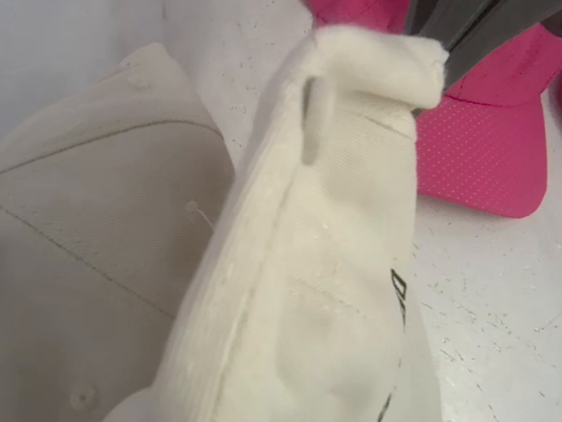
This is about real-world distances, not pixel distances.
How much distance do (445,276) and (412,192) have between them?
0.596 ft

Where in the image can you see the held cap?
(296, 278)

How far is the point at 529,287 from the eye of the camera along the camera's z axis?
31.8 centimetres

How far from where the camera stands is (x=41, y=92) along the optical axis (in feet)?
0.87

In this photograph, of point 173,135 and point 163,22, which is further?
point 163,22

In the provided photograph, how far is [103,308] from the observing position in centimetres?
14.0

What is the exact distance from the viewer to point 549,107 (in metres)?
0.39

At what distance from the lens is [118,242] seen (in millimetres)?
145

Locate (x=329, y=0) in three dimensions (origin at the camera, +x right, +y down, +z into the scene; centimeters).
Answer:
(3.4, -14.5, 34.7)

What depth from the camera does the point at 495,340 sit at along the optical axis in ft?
0.97

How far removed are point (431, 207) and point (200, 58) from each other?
177mm

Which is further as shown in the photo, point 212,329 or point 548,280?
point 548,280

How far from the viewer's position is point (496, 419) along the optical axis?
0.28 meters

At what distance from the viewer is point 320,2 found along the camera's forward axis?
0.35 meters

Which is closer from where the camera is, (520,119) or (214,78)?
(214,78)

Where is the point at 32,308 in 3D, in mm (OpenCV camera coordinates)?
(-75, 27, 137)

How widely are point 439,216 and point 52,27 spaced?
273mm

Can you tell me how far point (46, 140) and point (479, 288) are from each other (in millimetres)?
260
